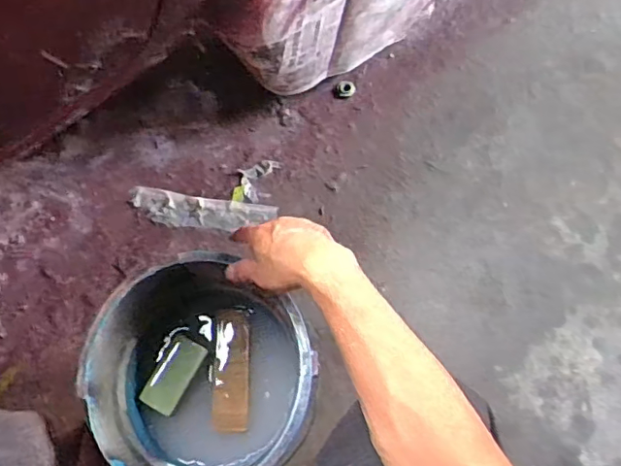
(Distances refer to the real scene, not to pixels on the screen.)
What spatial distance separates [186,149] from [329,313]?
1.835 feet

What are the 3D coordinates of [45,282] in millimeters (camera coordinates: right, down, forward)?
(-435, 80, 908)

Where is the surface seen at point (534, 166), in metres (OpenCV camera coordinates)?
(0.348, -0.103, 0.862)

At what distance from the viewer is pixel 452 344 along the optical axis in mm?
777

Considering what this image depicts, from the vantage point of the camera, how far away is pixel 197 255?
662 mm

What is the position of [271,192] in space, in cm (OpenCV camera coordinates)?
(-6.7, -6.9, 94.3)

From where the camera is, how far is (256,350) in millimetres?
730

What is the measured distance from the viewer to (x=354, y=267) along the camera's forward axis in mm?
523

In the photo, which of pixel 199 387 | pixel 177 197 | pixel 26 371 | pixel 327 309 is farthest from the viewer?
pixel 177 197

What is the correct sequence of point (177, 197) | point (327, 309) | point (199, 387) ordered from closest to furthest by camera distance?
point (327, 309), point (199, 387), point (177, 197)

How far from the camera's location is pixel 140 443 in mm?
666

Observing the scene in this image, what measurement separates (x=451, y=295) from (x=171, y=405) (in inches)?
16.44

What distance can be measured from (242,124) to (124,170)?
223 mm

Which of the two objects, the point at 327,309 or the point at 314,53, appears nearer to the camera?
the point at 327,309

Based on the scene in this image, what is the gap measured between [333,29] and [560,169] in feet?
1.340

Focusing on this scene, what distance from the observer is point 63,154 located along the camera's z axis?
993 millimetres

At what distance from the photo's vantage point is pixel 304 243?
1.776 feet

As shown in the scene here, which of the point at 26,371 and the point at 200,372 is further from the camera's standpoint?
the point at 26,371

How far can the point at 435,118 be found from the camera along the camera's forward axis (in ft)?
2.989

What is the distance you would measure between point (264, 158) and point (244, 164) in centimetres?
3.7

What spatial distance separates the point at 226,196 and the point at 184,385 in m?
0.351

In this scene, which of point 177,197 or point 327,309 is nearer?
point 327,309

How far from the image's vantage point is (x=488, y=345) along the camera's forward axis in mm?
772
